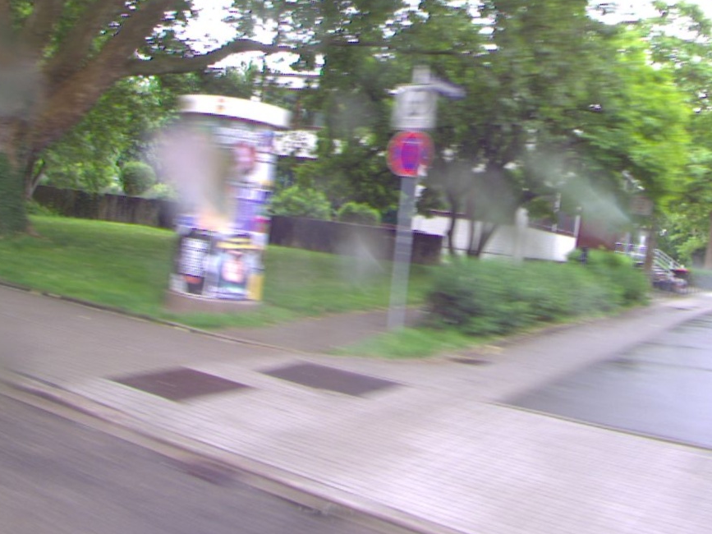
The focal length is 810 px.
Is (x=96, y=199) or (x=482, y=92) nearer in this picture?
(x=482, y=92)

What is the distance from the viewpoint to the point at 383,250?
3225 centimetres

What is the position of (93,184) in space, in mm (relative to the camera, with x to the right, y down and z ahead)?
(-12684, -3857, 39923)

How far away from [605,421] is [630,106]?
16189mm

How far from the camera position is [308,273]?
20.7 m

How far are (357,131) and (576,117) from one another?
401 inches

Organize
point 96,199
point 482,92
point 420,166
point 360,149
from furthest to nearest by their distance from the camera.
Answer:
1. point 96,199
2. point 360,149
3. point 482,92
4. point 420,166

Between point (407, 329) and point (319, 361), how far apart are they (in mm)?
3579

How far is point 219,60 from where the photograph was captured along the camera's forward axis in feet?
63.1

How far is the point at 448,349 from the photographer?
1111 cm

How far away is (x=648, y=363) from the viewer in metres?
11.7

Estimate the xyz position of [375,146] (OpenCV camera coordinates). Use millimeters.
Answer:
(716, -4032, 28153)

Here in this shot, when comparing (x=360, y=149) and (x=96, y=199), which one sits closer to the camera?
(x=360, y=149)

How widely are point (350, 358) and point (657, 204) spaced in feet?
61.1

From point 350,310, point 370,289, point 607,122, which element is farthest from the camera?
point 607,122

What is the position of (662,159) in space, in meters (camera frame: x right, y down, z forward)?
(7.94, -2.68, 20.57)

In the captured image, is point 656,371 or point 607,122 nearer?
point 656,371

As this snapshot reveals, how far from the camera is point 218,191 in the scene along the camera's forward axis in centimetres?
1082

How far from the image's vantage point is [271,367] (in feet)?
28.0

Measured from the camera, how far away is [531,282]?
15.3 meters

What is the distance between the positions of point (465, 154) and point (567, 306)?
13.8m

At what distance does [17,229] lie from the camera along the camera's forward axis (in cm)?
1650

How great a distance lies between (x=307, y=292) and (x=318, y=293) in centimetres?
19
